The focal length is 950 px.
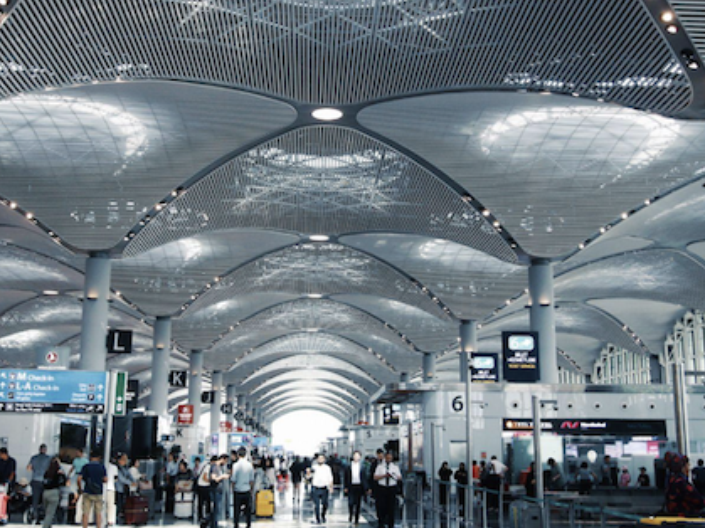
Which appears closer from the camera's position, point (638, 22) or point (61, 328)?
point (638, 22)

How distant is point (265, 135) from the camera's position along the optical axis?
24079mm

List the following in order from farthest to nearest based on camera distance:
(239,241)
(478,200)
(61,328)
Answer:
(61,328)
(239,241)
(478,200)

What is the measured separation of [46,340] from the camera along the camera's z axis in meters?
63.8

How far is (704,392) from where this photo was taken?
26.8 metres

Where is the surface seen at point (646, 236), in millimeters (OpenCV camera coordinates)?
(10207, -966, 33068)

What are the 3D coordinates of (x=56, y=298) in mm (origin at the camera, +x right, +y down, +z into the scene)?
(-15011, 1744, 48238)

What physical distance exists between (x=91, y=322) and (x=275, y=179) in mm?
8282

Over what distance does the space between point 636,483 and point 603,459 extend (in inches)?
51.4

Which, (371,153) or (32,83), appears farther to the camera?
(371,153)

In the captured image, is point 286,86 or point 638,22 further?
point 286,86

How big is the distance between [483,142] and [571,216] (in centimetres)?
632

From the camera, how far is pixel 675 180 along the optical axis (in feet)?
85.5

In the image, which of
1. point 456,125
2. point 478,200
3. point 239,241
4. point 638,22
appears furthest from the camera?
point 239,241

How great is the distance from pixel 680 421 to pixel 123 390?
19448mm

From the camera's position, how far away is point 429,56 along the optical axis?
59.9ft

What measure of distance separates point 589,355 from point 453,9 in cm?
5227

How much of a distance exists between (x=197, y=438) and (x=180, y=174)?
821 inches

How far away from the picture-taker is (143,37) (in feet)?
55.8

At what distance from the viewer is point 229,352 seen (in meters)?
66.4

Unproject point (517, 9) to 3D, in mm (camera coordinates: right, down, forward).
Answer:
(2759, -4268, 15909)

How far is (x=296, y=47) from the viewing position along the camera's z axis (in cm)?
1806

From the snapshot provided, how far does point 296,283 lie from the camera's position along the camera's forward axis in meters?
44.8
